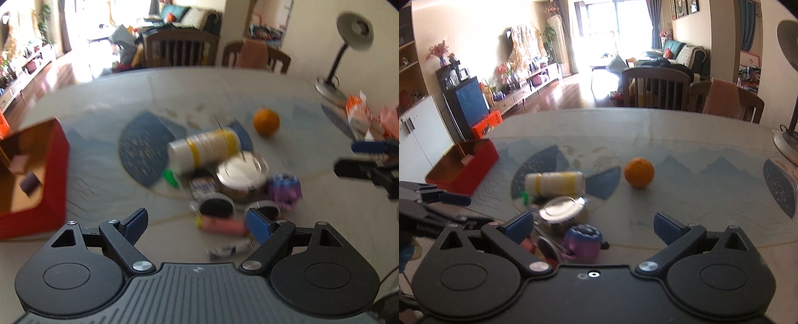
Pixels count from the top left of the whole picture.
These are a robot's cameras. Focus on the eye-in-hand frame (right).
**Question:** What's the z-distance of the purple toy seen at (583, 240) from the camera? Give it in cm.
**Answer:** 22.0 cm

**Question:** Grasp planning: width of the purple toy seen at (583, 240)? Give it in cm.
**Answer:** 5.0 cm

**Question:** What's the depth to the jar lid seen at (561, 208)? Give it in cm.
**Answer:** 29.2 cm

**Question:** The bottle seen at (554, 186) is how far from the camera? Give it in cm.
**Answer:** 31.6 cm

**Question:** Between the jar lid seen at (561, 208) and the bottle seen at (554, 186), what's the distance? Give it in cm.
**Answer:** 4.4 cm

